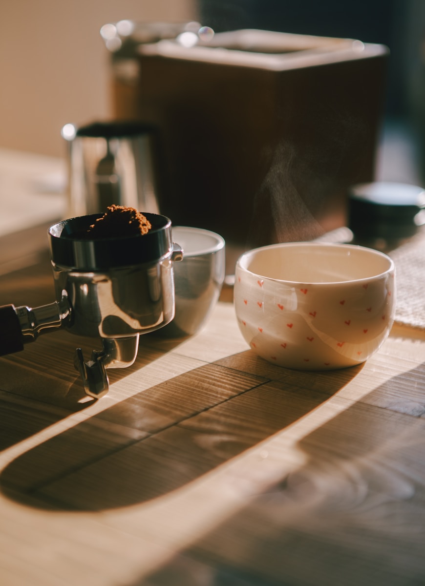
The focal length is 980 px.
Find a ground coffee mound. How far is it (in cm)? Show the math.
Pixel: (119, 223)
Edge pixels: (88, 228), (147, 219)
Size in pixels = sqrt((147 - 88)**2 + (228 - 219)**2) = 60 px
Real size ~ 3.1 cm
Distance from the camera = focal length * real size / size in pixels = 980 * 3.1 / 60 = 50.6 cm
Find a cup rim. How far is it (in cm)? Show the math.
Pixel: (314, 245)
Edge pixels: (236, 261), (393, 262)
Size in pixels = sqrt((393 - 236)**2 + (262 - 261)**2) = 157 px
Real size ~ 9.3 cm
Distance from the camera = focal length * real size / size in pixels = 980 * 9.3 / 157 = 58.1 cm
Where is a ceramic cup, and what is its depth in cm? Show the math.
Pixel: (314, 303)
Edge pixels: (235, 301), (394, 305)
Size in pixels = sqrt((394 - 235)**2 + (305 - 301)**2) = 159 px
Real size ~ 8.8 cm
Distance from the camera = focal length * real size / size in pixels = 980 * 8.8 / 159 = 54.2 cm
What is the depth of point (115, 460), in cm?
47.7
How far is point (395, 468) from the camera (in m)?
0.467
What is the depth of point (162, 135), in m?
0.846
